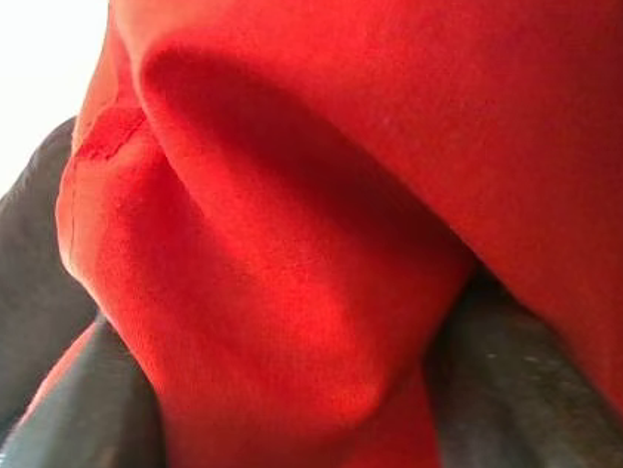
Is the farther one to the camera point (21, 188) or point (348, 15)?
point (21, 188)

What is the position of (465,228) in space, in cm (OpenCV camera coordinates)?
(1.7, -0.1, 6.7)

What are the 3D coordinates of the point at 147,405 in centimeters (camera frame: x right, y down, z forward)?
(-1.7, 1.7, 5.9)

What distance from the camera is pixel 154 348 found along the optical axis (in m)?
0.062

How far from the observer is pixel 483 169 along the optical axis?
0.065m

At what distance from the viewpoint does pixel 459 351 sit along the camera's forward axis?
0.071 m

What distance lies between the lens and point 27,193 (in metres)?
0.731

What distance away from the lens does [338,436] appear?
2.54 inches

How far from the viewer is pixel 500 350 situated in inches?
2.59

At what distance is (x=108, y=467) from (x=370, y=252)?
0.114 ft

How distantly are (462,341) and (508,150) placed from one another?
0.072 feet

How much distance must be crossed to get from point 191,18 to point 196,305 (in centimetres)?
3.0

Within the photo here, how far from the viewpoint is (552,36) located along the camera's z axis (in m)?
0.064

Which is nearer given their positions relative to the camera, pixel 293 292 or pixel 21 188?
pixel 293 292

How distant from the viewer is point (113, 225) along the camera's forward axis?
64mm

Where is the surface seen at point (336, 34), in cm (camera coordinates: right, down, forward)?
(0.2, -2.0, 6.1)

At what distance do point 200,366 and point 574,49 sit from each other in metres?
0.051

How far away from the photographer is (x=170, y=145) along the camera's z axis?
0.064 meters

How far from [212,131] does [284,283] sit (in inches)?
0.71

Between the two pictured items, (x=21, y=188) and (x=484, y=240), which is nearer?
(x=484, y=240)
